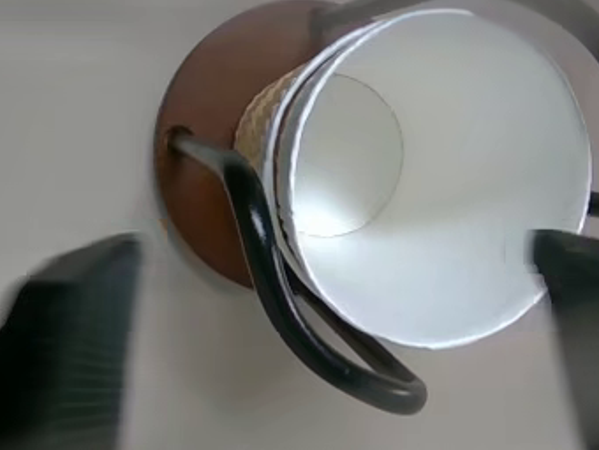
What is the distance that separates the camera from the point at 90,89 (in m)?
0.226

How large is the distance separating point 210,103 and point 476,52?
0.102m

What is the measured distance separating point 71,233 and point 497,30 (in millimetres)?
154

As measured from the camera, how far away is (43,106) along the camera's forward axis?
0.730 feet

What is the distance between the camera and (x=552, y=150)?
0.161 m

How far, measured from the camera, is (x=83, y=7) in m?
0.221

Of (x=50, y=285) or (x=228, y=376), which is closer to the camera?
(x=50, y=285)

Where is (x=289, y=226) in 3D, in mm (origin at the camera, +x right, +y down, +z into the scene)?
(-2, 0, 147)

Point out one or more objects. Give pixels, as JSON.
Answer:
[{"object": "top cup", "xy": [428, 177]}]

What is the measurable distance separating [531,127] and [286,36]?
0.336 feet

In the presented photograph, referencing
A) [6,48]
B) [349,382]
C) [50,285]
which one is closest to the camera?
[50,285]

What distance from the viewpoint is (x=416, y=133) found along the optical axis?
245 mm

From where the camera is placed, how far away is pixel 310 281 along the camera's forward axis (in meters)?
0.150

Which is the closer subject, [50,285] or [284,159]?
[50,285]

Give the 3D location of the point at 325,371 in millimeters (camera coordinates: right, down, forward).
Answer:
(5, 28, 138)

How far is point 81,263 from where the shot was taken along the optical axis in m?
0.085

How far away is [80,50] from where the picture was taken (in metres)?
0.223

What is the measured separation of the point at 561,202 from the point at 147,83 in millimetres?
139
